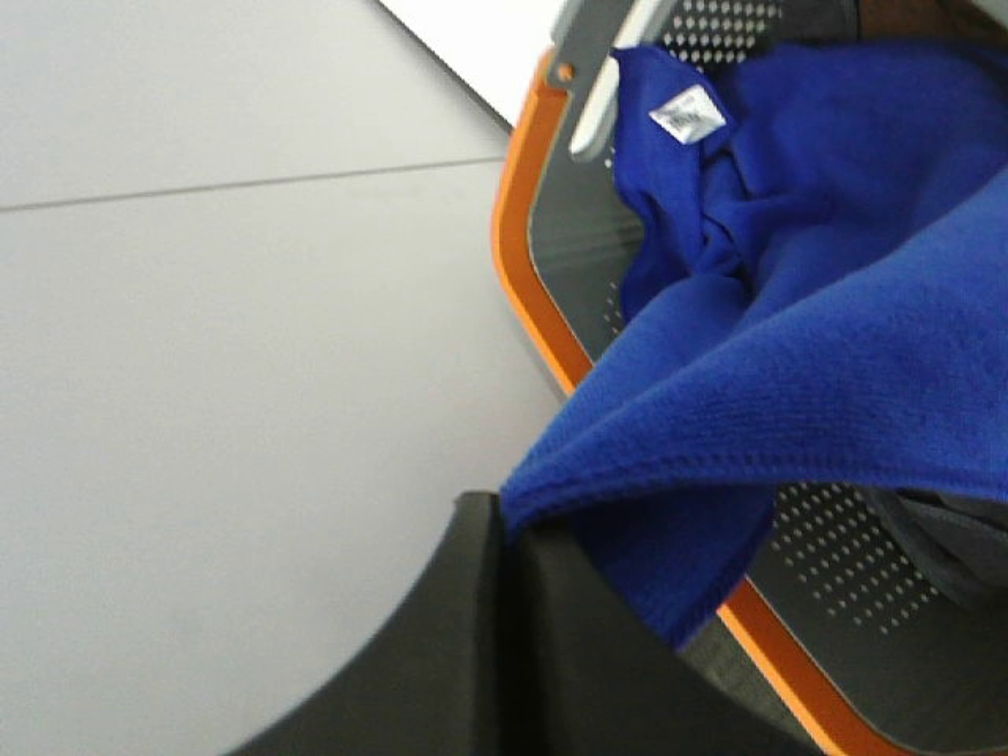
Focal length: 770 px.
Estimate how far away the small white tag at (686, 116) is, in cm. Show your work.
True size ≈ 2.9 cm
Endpoints: (674, 96), (701, 139)
Apparent size = √((701 − 674)² + (139 − 96)²) = 51 px
Depth = focal length × true size / apparent size = 770 × 2.9 / 51 = 43.8 cm
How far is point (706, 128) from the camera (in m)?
0.45
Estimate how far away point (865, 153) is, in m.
0.41
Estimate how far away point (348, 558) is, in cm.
45.7
